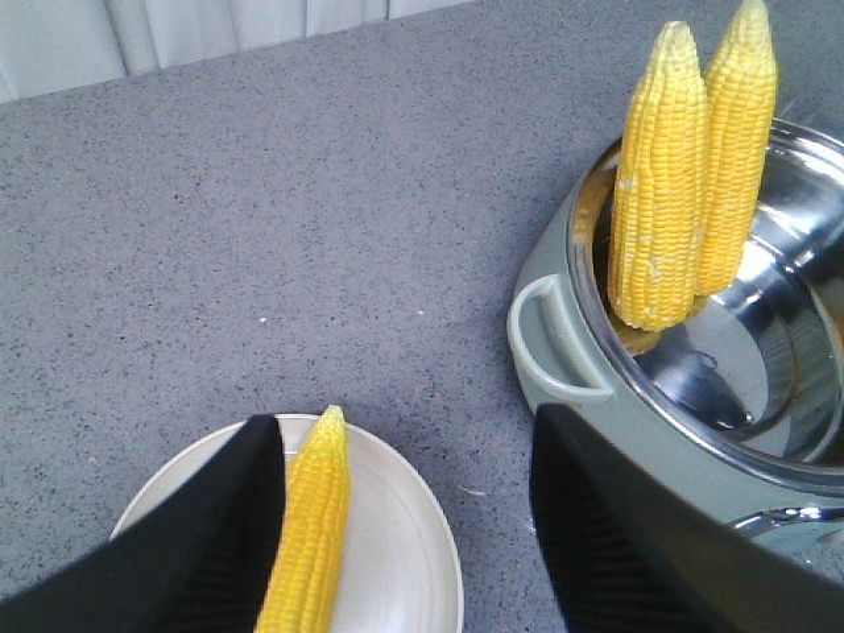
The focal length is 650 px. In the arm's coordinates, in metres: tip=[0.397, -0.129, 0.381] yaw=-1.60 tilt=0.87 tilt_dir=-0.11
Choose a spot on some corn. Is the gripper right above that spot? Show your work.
Corn: at (306, 570)
Where the gripper would land: (347, 578)
Error right in the picture ≈ -0.022 m
Error up in the picture ≈ 0.000 m
Picture right, in the arm's axes = (cos(yaw), sin(yaw)) = (cos(-1.60), sin(-1.60)) = (-0.029, -1.000)
Picture up, in the arm's axes = (-sin(yaw), cos(yaw)) = (1.000, -0.029)
Move = error right · picture right + error up · picture up = -0.022 · (-0.029, -1.000) + 0.000 · (1.000, -0.029) = (0.001, 0.022) m
Target = tip + move = (0.397, -0.129) + (0.001, 0.022) = (0.398, -0.107) m
Length of the move = √(0.001² + 0.022²) = 0.022 m
Lined up (within 0.02 m)? 0.022 ≥ 0.02, so no
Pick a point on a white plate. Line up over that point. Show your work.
White plate: at (400, 579)
Where the gripper would land: (347, 578)
Error right in the picture ≈ 0.030 m
Error up in the picture ≈ 0.000 m
Picture right, in the arm's axes = (cos(yaw), sin(yaw)) = (cos(-1.60), sin(-1.60)) = (-0.029, -1.000)
Picture up, in the arm's axes = (-sin(yaw), cos(yaw)) = (1.000, -0.029)
Move = error right · picture right + error up · picture up = 0.030 · (-0.029, -1.000) + 0.000 · (1.000, -0.029) = (-0.001, -0.030) m
Target = tip + move = (0.397, -0.129) + (-0.001, -0.030) = (0.396, -0.159) m
Length of the move = √((-0.001)² + (-0.030)²) = 0.030 m
Lined up to begin with (within 0.02 m)? 0.030 ≥ 0.02, so no
